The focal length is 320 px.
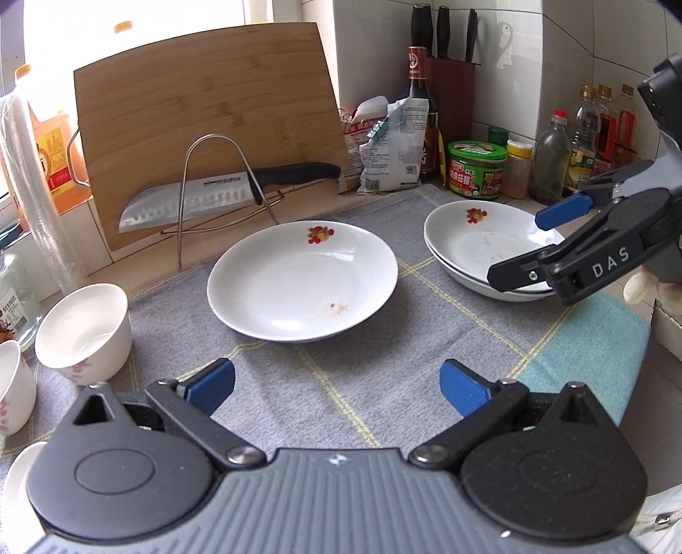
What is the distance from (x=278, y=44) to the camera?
0.347 meters

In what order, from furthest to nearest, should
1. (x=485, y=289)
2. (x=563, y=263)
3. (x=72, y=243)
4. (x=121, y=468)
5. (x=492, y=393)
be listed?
(x=72, y=243) > (x=485, y=289) > (x=563, y=263) > (x=492, y=393) > (x=121, y=468)

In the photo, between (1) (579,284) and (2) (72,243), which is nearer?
(1) (579,284)

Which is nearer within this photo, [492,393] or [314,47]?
[492,393]

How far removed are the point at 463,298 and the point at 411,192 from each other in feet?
0.788

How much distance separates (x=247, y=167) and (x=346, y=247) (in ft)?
0.505

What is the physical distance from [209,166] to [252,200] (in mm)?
72

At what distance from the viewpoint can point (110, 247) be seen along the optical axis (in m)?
0.312

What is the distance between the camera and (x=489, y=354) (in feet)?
0.802

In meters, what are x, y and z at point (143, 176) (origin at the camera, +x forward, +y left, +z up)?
(0.312, 0.232, 0.130)

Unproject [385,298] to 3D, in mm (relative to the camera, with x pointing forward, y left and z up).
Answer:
(258, -39, -11)

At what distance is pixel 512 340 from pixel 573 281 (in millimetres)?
156

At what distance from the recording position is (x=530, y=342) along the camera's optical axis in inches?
9.79

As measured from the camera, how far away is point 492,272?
0.592ft

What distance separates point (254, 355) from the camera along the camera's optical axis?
0.260 meters

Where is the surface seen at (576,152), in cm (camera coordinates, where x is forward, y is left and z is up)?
(43.5, -45.1, 25.0)

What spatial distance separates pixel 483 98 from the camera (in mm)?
496

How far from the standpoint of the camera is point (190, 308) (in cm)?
30.9

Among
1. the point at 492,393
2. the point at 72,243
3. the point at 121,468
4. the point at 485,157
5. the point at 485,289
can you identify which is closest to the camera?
the point at 121,468

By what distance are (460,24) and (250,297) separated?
61.9cm

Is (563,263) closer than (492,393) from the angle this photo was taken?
No

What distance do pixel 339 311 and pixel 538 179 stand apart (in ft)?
1.463

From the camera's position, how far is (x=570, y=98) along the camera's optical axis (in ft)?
1.413
